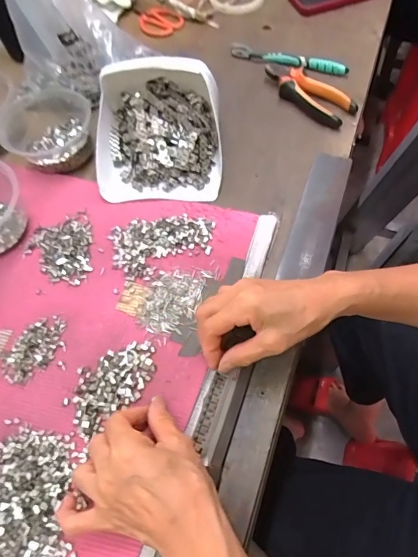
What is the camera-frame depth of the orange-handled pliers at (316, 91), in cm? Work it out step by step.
Opposite edges: (265, 65), (355, 115)
True size across the line of sight ~ 15.0 cm
Size in the image = sqrt((355 - 265)**2 + (115 - 65)**2) = 103 px
Focal length ~ 400 px
Depth = focal length * true size / size in the image = 400 * 15.0 / 103 = 58.3 cm
